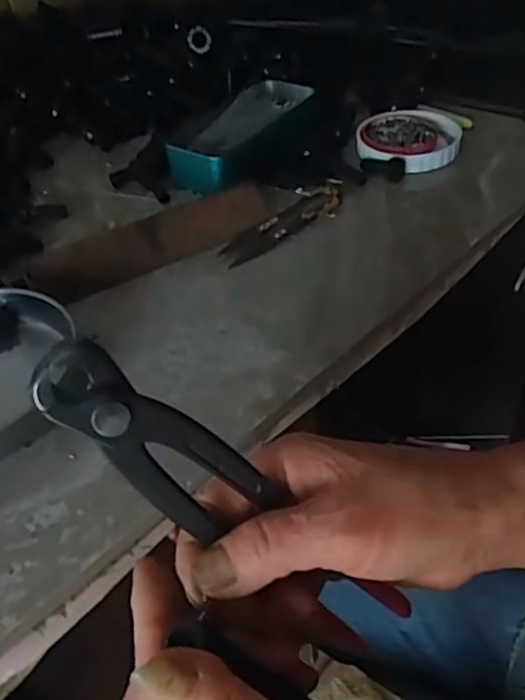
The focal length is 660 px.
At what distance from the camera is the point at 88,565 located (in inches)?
12.42

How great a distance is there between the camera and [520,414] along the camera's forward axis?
1059 millimetres

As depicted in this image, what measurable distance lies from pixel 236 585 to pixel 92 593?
0.121 m

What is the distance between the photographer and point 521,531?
0.248 m

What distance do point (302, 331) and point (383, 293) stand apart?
0.071m

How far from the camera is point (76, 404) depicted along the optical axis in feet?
0.666

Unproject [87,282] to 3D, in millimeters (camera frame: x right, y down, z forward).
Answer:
(-124, -48, 479)

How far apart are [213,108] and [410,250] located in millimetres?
294

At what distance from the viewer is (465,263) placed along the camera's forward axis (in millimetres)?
492

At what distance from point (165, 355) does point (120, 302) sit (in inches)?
2.61

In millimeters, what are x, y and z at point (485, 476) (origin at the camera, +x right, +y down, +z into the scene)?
(84, 47, 244)

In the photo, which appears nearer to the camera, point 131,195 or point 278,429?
point 278,429

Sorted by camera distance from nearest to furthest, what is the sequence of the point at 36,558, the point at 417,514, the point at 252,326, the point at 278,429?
the point at 417,514 → the point at 36,558 → the point at 278,429 → the point at 252,326

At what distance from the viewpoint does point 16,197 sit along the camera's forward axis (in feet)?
1.879

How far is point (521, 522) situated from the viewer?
0.245 metres

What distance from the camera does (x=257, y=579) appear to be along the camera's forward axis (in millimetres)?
229

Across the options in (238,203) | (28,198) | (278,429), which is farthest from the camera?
(28,198)

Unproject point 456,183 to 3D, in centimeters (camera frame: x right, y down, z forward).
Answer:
(16.1, -13.8, 55.9)

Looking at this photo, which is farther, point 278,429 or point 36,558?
point 278,429

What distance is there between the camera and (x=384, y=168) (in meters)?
0.564

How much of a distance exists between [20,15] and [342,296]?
53.4 centimetres

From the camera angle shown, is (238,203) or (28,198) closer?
(238,203)

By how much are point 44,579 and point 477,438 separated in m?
0.996
